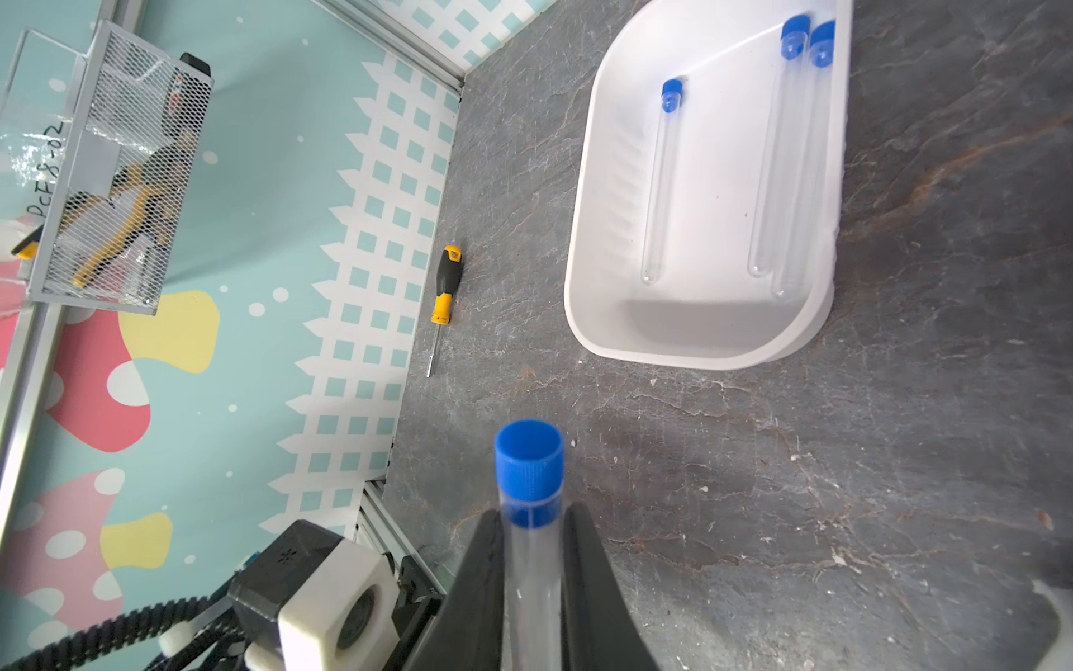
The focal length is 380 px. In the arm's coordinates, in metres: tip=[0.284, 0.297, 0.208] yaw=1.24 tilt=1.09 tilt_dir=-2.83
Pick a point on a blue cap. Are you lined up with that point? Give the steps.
Blue cap: pixel (529, 459)
Spot straight below the gripper: (530, 539)
Gap right in the image ≈ 0.013 m
Gap up in the image ≈ 0.017 m
Image right, in the arm's axes = (cos(yaw), sin(yaw)) = (cos(1.24), sin(1.24)) = (0.325, 0.946)
Image up, in the arm's axes = (-sin(yaw), cos(yaw)) = (-0.946, 0.325)
Move = gap right * image right + gap up * image up = 0.013 * (0.325, 0.946) + 0.017 * (-0.946, 0.325) = (-0.012, 0.018) m
Target = tip + move = (0.284, 0.297) + (-0.012, 0.018) = (0.272, 0.315) m
Distance to move = sqrt((-0.012)^2 + 0.018^2) = 0.022 m
Lined up (within 0.02 m)? 0.022 >= 0.02, so no
